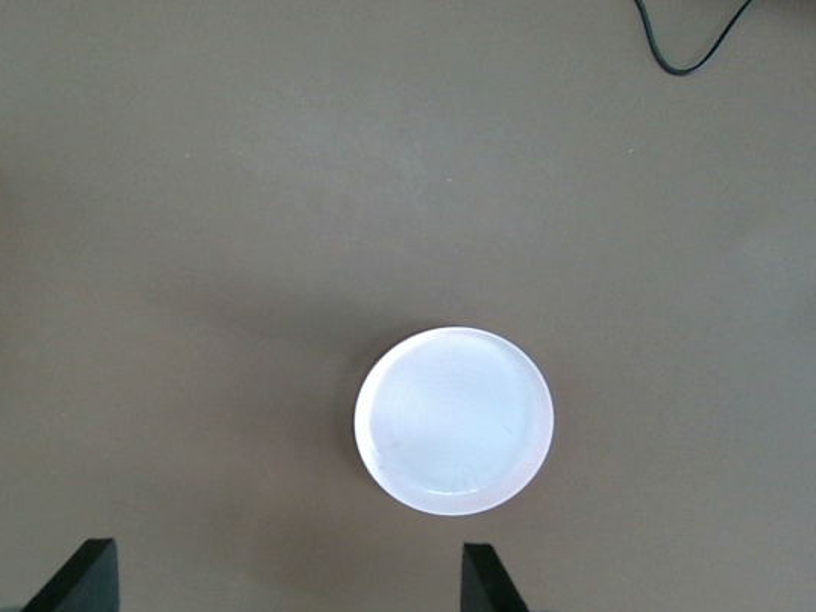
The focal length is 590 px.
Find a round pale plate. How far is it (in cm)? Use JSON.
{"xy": [454, 412], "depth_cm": 56.3}
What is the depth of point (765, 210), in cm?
51.7
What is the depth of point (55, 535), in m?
0.621
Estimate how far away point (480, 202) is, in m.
0.532
